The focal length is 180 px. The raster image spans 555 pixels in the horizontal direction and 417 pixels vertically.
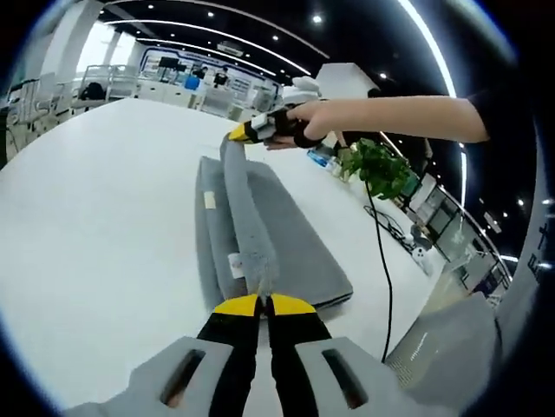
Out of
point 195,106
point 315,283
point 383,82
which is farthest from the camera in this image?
point 383,82

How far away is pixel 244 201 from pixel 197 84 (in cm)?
345.7

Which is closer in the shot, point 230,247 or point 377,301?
point 230,247

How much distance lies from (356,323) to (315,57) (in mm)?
5157

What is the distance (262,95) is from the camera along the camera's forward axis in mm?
3057

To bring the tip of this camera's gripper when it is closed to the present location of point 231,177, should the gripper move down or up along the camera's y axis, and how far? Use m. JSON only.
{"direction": "up", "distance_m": 0.098}

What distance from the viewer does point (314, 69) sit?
3919mm

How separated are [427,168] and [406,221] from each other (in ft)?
3.183

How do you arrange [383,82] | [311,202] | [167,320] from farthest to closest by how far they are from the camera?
[383,82] → [311,202] → [167,320]

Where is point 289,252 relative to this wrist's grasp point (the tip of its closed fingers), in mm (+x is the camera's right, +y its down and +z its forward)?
(25, 2, 110)

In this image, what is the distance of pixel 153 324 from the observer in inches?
4.09

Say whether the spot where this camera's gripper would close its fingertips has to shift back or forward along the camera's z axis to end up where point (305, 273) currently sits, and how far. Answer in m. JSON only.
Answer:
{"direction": "forward", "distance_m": 0.087}

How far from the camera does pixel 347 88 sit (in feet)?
8.994

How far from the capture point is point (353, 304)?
0.745 feet

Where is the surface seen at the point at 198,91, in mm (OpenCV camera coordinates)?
(-1251, -2035, 2470)

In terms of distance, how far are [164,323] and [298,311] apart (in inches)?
4.40

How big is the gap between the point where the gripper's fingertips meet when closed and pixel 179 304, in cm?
8.4

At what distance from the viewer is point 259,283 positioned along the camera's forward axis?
4.63 inches

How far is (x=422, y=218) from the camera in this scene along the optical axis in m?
4.575

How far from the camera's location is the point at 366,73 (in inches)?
104.49

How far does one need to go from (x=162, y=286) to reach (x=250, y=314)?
105 mm

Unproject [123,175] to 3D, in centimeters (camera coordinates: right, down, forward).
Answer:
(-23.4, -5.7, 21.7)

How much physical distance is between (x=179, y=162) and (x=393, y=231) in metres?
0.764

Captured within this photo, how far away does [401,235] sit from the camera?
690 mm

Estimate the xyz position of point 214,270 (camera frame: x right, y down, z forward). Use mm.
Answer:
(-60, 62, 181)

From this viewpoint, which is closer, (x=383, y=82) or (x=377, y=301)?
(x=377, y=301)

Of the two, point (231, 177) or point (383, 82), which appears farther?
point (383, 82)
